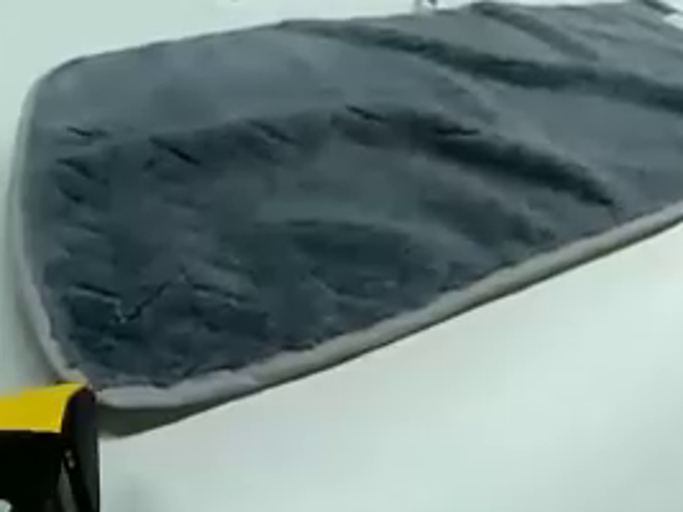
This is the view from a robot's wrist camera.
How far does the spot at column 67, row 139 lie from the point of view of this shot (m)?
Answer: Estimated at 0.265m.
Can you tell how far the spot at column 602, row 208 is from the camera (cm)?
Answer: Maybe 23.0cm.
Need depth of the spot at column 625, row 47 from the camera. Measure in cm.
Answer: The spot at column 625, row 47 sits about 41.8cm away.
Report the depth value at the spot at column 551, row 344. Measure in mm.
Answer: The spot at column 551, row 344 sits about 179mm away.
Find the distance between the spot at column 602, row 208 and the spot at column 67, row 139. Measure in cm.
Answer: I'd say 27.5cm.
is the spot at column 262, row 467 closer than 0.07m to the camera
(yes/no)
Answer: no
